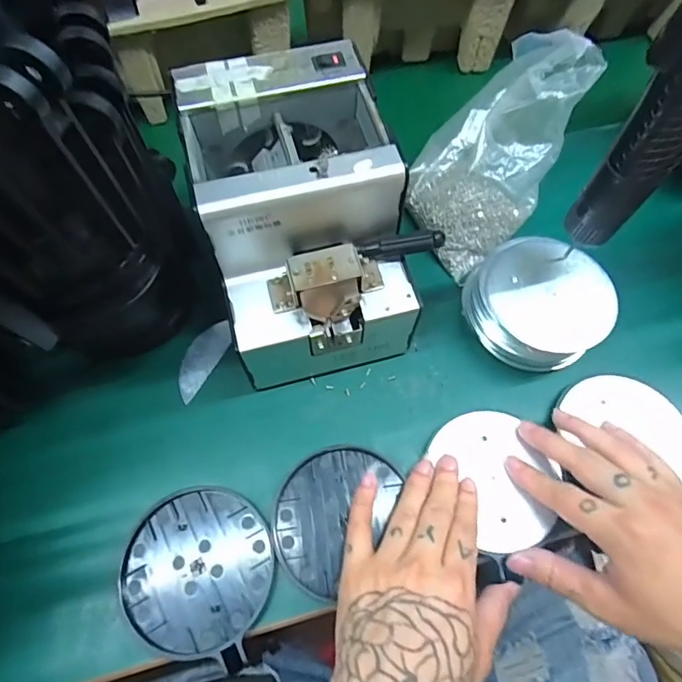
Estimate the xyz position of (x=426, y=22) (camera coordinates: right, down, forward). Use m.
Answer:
(0.092, -0.343, 0.513)

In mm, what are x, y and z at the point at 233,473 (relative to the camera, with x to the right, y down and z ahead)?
(-78, 97, 347)

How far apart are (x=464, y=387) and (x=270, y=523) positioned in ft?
0.577

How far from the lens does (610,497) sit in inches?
11.35

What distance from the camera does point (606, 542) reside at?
27.8 centimetres

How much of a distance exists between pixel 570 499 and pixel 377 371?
0.520ft

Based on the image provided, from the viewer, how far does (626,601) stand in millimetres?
271

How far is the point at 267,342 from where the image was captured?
0.305 m

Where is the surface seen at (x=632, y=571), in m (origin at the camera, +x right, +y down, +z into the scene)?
(0.163, 0.129, 0.267)

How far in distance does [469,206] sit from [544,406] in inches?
7.16

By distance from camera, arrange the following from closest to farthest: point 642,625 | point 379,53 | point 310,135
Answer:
point 642,625 → point 310,135 → point 379,53

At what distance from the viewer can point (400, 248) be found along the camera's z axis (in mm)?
318

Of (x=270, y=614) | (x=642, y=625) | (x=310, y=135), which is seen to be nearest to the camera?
(x=642, y=625)

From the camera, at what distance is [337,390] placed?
372 millimetres

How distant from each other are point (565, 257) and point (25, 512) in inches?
17.04

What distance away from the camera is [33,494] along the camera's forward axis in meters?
0.335

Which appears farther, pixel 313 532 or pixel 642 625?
pixel 313 532

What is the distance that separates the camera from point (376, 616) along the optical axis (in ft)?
0.840

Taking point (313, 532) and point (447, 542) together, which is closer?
point (447, 542)

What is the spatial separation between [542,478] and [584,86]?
29.7cm

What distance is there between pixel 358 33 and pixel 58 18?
1.179 ft

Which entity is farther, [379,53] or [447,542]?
[379,53]

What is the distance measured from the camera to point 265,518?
0.330 m
